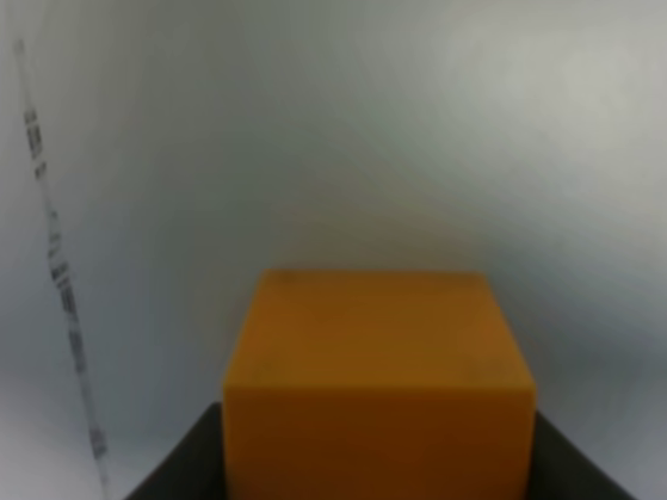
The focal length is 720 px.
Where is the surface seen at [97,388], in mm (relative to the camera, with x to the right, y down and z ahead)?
(-45, 26, 140)

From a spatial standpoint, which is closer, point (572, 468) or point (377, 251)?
point (572, 468)

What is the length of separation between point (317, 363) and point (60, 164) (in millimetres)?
60

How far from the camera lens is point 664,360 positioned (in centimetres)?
13.3

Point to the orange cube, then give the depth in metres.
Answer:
(377,403), 0.095 metres

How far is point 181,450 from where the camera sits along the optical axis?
0.102 metres

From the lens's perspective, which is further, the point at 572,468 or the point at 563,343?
the point at 563,343

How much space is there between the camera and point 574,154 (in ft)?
0.399

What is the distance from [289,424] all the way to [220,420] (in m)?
0.020

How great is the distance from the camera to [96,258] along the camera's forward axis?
0.432 feet

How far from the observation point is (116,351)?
13.8 cm

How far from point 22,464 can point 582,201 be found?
11.9 cm

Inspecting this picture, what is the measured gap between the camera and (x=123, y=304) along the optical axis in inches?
5.29

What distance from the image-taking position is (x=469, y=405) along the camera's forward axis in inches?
3.74

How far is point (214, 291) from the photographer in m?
0.133

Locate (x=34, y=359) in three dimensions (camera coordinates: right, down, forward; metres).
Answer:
(-0.056, 0.021, 0.139)

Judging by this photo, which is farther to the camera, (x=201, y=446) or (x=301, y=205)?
(x=301, y=205)
